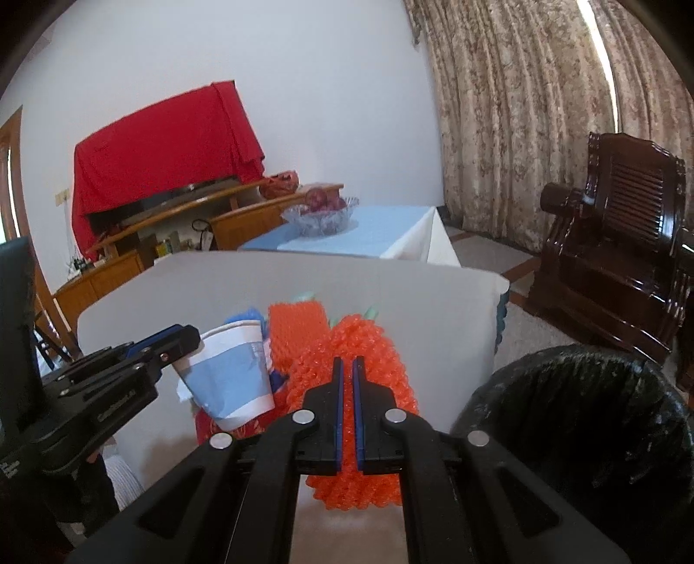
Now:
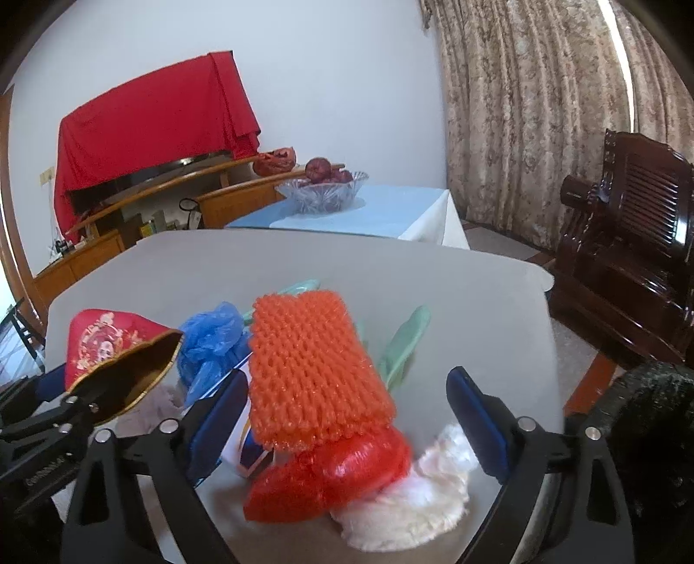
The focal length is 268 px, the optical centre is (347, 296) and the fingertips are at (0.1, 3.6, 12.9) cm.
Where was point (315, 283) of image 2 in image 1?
[311, 294]
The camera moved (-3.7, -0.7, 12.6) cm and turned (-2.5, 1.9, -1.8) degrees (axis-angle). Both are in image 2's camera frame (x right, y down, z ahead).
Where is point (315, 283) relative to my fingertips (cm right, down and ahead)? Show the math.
Same point in image 1: (311, 294)
Lens distortion: too large to triangulate
Depth by eye ≈ 32.0 cm
Right of the camera = (x − centre x) × depth / focal length = (315 − 347) × 32.0 / 268 = -3.8 cm
Down from the camera = (y − centre y) × depth / focal length = (283 − 296) × 32.0 / 268 = -1.6 cm
From the fingertips = (right, down, depth) − fingertips = (-3.8, -1.6, 32.0) − (0.1, 3.6, 12.9) = (-3.9, -5.2, 19.1) cm
Would the fingertips close on that exact spot? no
